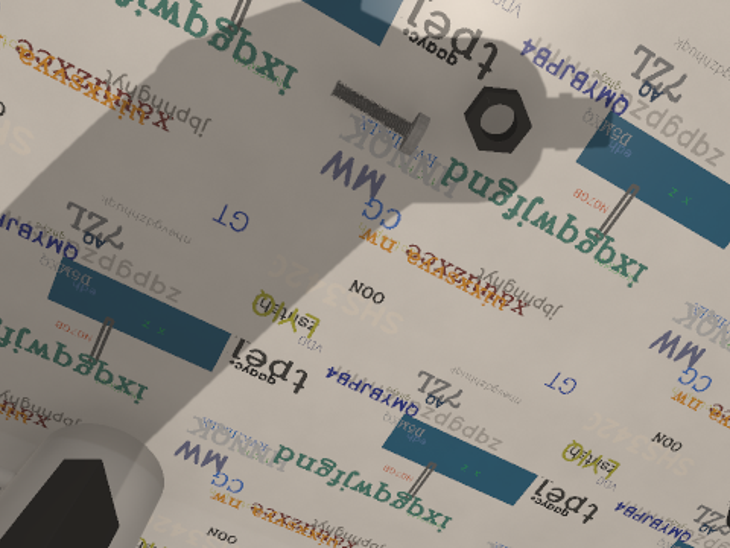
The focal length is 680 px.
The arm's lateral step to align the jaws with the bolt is 0.016 metres to the left.
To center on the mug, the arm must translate left.
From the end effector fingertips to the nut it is 0.229 metres.
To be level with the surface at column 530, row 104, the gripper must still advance 0.236 metres.
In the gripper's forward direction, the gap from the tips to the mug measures 0.222 metres.
